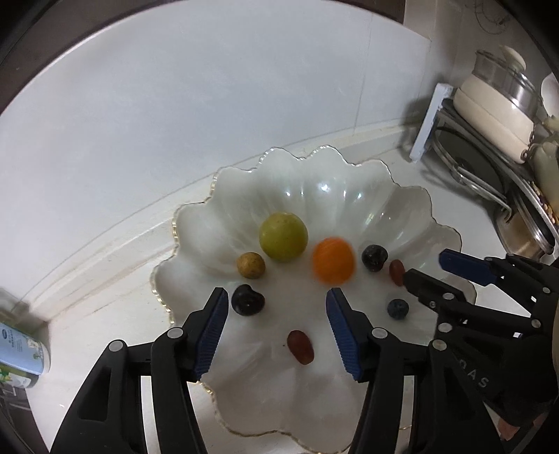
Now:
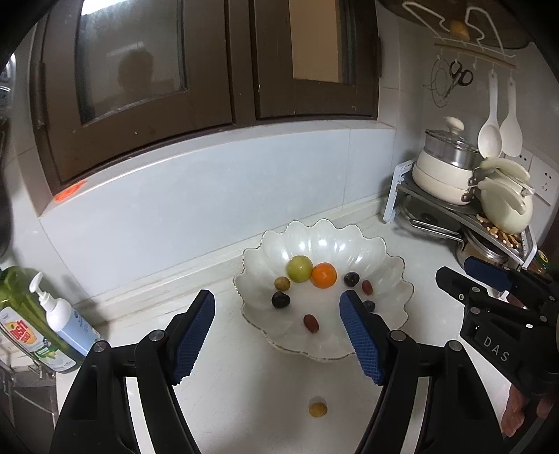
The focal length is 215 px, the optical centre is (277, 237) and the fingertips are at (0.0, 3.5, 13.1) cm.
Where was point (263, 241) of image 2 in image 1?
[216, 187]
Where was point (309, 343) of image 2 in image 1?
[297, 397]
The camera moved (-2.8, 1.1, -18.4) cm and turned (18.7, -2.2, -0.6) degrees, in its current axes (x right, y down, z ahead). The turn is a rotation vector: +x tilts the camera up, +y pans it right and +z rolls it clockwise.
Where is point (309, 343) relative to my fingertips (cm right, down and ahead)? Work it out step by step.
In image 1: (297, 397)
Lens distortion: significant, but it mostly cancels in the depth
Without the rotation = (297, 397) rotated by (-18.7, 2.2, 0.6) degrees = (313, 550)
Disparity in y = 550 - 343 = 207 px
Pixels from centre = 550 - 237 = 313 px
Depth = (focal length * move down - pixels from centre * move ahead) / disparity = (215 * 1.1 - 313 * (-18.4)) / 207 = (236.5 - (-5759.2)) / 207 = 5995.7 / 207 = 29.0 cm
Right of the camera ≈ 4.8 cm
Down from the camera ≈ 15.8 cm
From the fingertips = (right, down, depth) - fingertips = (4.8, 15.8, 29.0) - (0.0, 3.5, 13.1) = (4.8, 12.3, 15.9) cm
If I closed now, would that point be between the fingertips? no
